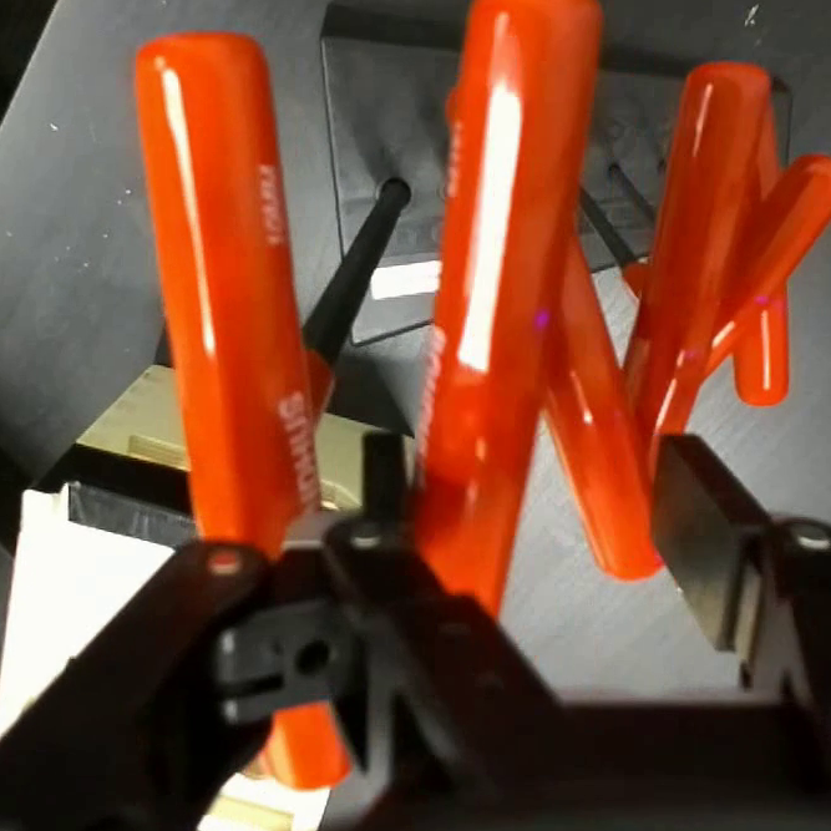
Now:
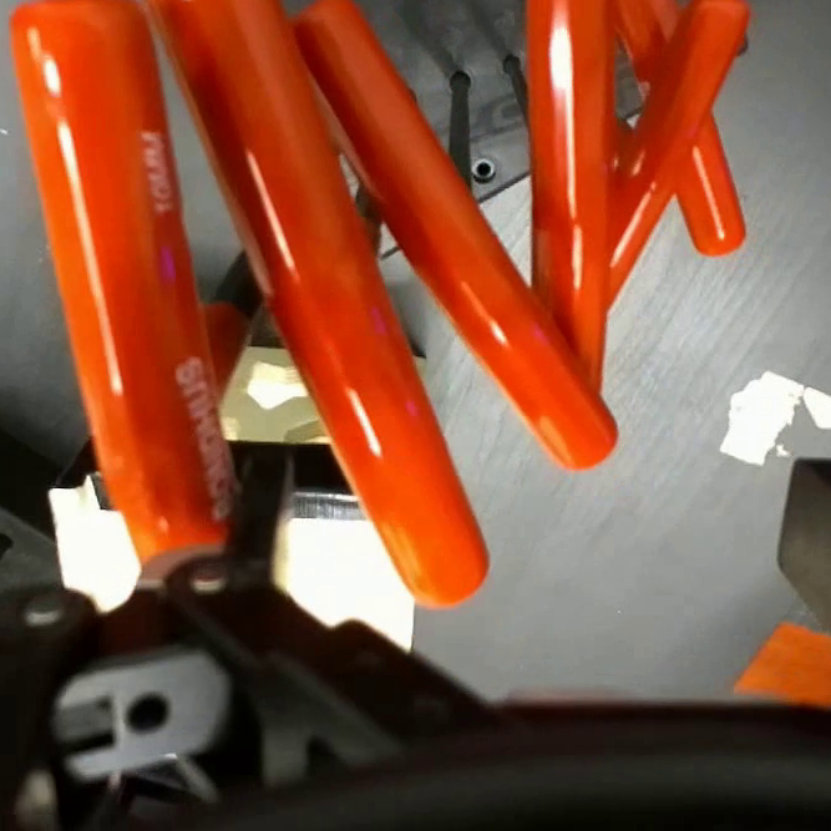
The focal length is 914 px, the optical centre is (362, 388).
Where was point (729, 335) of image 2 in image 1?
hidden
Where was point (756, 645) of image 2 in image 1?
hidden
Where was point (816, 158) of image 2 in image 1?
[824, 329]
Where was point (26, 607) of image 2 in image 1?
on the gripper
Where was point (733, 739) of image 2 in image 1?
on the gripper
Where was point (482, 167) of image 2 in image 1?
hidden
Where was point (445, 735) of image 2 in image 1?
on the gripper
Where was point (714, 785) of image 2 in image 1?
on the gripper
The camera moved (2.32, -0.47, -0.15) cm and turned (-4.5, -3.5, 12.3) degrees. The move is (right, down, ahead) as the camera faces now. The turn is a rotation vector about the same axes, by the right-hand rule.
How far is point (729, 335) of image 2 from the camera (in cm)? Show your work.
Match in image 1: hidden, so can't triangulate
Depth: about 45.4 cm
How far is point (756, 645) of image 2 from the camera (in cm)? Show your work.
Match in image 1: hidden, so can't triangulate
Depth: about 53.7 cm
